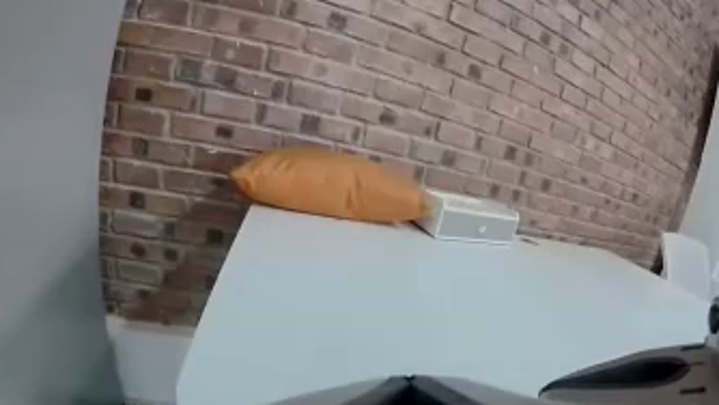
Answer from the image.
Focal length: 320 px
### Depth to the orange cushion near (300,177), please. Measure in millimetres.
564 millimetres

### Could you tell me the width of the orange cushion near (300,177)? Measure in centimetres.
11.4 centimetres

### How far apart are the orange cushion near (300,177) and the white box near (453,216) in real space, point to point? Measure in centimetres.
32.3 centimetres

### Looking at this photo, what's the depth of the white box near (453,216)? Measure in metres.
0.694 metres

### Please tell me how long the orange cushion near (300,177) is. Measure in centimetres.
34.8 centimetres

